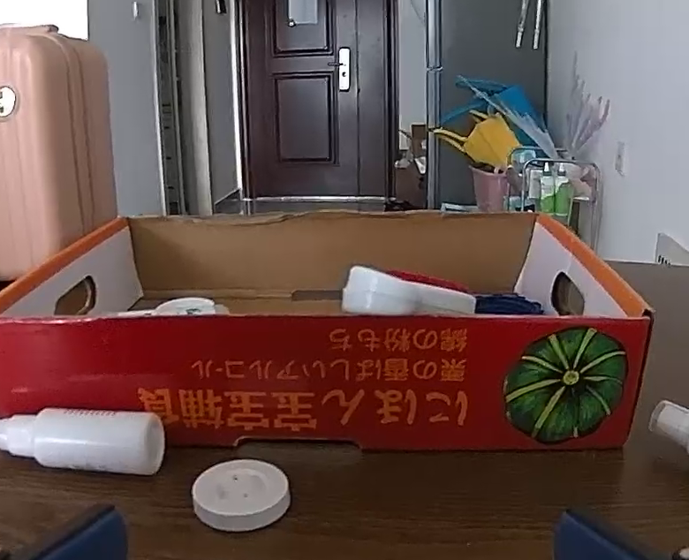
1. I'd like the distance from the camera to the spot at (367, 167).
4878 mm.
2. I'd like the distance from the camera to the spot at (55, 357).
293 mm.
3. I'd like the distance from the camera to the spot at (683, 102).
1333 mm.
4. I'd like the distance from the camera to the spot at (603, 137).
1983 mm.
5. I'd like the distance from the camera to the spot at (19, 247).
554 mm.
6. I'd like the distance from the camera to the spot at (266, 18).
4621 mm.
